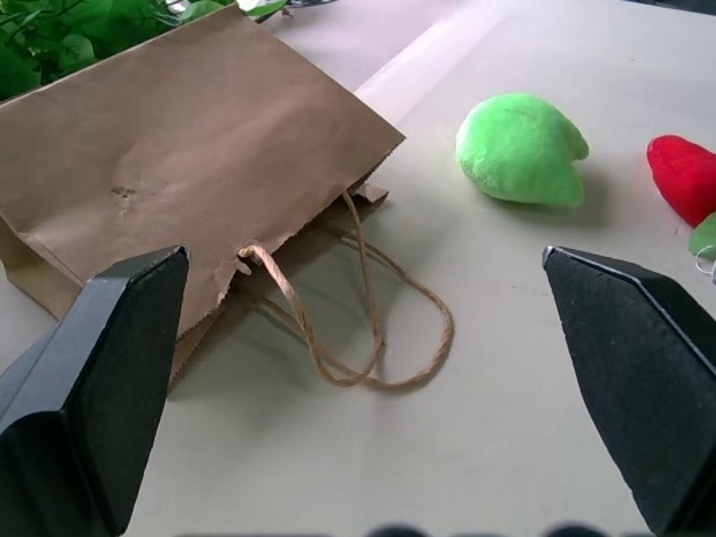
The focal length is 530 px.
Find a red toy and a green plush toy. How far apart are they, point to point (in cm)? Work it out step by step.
Red toy: pixel (699, 182), depth ~ 30.0 cm
Green plush toy: pixel (520, 147), depth ~ 30.9 cm
Offset across the image ~ 10.3 cm
Depth offset = 30.9 - 30.0 = 0.9 cm
Distance = sqrt(offset across the image**2 + depth offset**2) = sqrt(10.3**2 + 0.9**2) = 10.3 cm
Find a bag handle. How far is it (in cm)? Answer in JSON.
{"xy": [409, 279], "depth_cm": 30.2}
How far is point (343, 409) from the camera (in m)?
0.248
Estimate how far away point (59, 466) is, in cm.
6.3
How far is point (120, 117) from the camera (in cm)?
27.0
